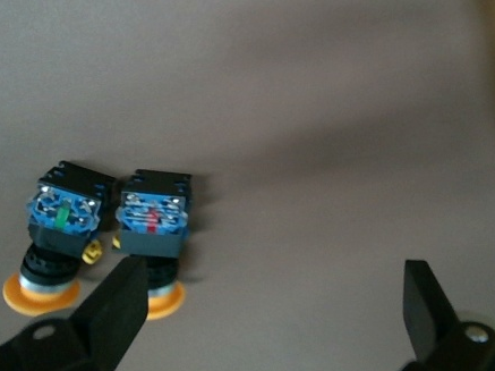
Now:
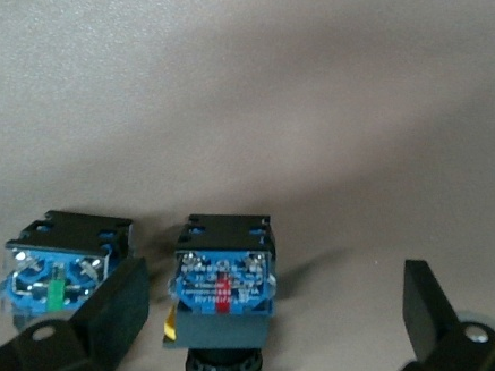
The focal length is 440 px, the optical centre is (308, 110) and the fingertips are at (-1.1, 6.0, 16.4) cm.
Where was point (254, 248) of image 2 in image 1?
[175, 194]
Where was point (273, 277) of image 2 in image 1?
[185, 213]
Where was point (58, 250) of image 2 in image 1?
[69, 190]
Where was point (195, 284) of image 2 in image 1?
[134, 213]
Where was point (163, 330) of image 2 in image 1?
[112, 242]
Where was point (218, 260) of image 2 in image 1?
[150, 199]
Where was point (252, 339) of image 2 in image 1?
[169, 252]
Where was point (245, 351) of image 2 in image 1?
[164, 258]
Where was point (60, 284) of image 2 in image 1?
[66, 211]
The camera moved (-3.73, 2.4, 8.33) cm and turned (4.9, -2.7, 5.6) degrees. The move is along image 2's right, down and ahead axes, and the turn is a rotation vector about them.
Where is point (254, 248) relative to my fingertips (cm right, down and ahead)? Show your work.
In image 1: (175, 194)
Lens distortion: small
Without the rotation = (175, 194) rotated by (-4.9, 2.7, -5.6) degrees = (205, 244)
Parallax in x = 205 - 254 = -49 px
Pixels from centre = 205 - 308 = -103 px
Depth = (focal length * move right - pixels from centre * move ahead) / parallax = (440 * (-3.73) - (-103) * 8.33) / (-49) = (-1641.2 - (-857.99)) / (-49) = -783.21 / (-49) = 16.0 cm
Right of the camera = (x - centre x) * depth / focal length = (254 - 308) * 16.0 / 440 = -2.0 cm
Down from the camera = (y - centre y) * depth / focal length = (248 - 110) * 16.0 / 440 = 5.0 cm
From the fingertips = (right, down, depth) - fingertips = (-2.0, 5.0, 16.0) - (-1.1, 6.0, 16.4) = (-0.9, -1.0, -0.4) cm
If I closed now, would that point be between the fingertips? yes
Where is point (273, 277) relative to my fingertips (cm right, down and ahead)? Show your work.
In image 1: (185, 213)
Lens distortion: small
Without the rotation = (185, 213) rotated by (-4.9, 2.7, -5.6) degrees = (217, 263)
Parallax in x = 217 - 273 = -56 px
Pixels from centre = 217 - 308 = -91 px
Depth = (focal length * move right - pixels from centre * move ahead) / parallax = (440 * (-3.73) - (-91) * 8.33) / (-56) = (-1641.2 - (-758.03)) / (-56) = -883.17 / (-56) = 15.8 cm
Right of the camera = (x - centre x) * depth / focal length = (273 - 308) * 15.8 / 440 = -1.3 cm
Down from the camera = (y - centre y) * depth / focal length = (277 - 110) * 15.8 / 440 = 6.0 cm
From the fingertips = (right, down, depth) - fingertips = (-1.3, 6.0, 15.8) - (-1.1, 6.0, 16.4) = (-0.2, 0.0, -0.6) cm
If I closed now, would that point be between the fingertips? yes
